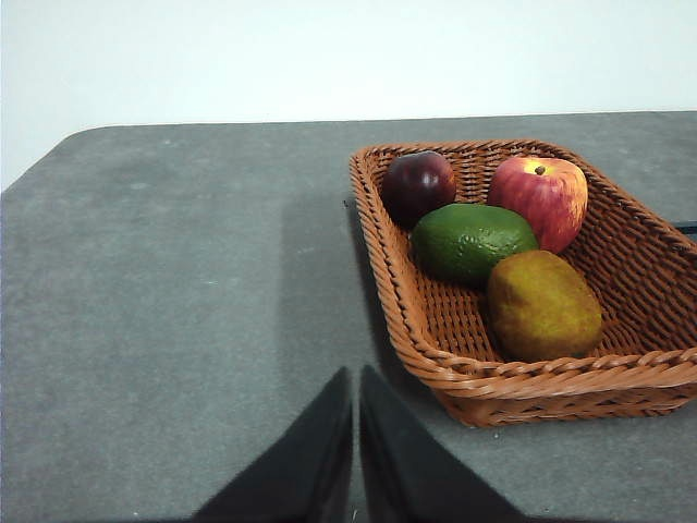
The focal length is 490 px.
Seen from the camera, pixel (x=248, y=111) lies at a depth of 0.688 metres.
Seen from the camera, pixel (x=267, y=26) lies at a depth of 0.633 metres.
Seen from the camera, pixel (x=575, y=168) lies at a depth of 0.356 metres.
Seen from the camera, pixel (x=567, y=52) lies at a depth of 0.708 metres.
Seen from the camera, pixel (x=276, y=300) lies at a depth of 0.347 metres.
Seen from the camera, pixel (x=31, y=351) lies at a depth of 0.301 metres.
